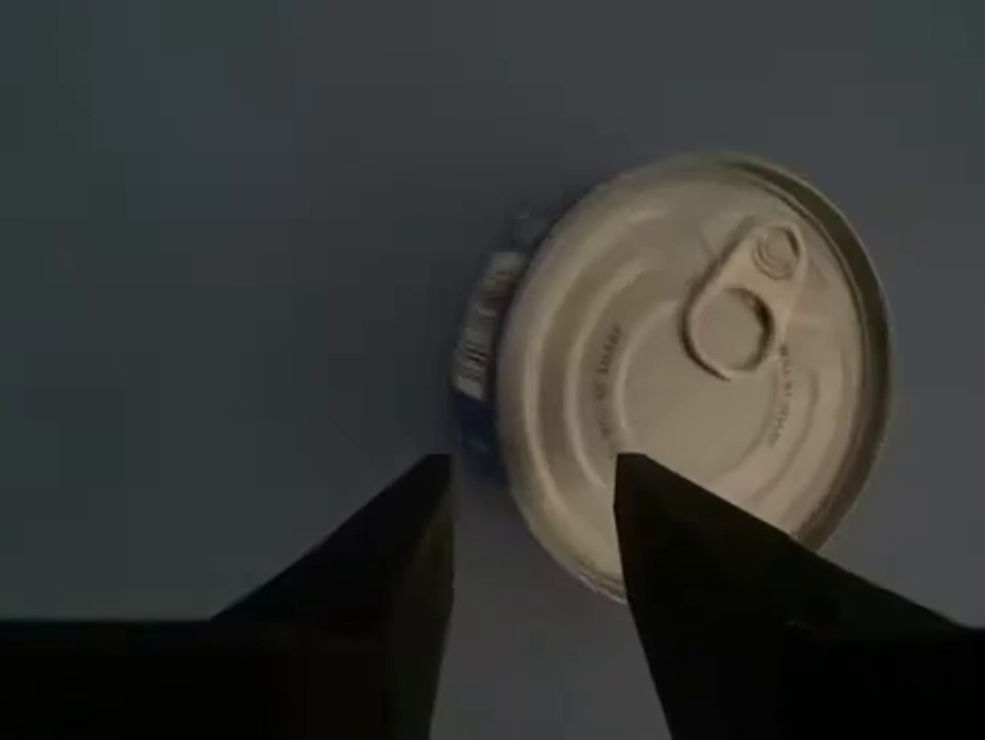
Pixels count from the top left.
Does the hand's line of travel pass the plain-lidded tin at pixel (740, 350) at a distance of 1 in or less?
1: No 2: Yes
1

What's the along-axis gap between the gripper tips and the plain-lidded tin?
0.7 in

